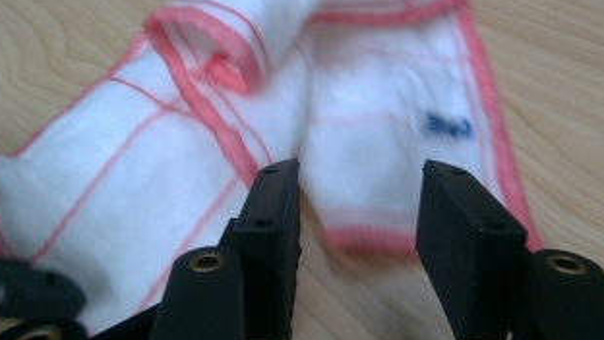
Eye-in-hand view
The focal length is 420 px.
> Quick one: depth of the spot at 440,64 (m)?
0.181 metres
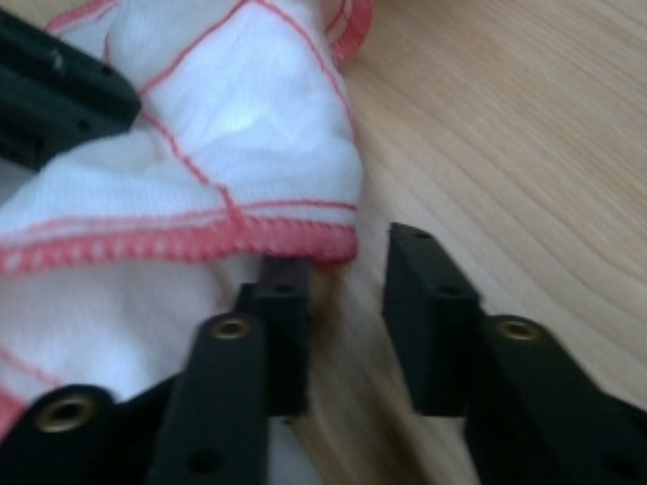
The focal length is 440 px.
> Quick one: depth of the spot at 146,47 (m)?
0.112 metres
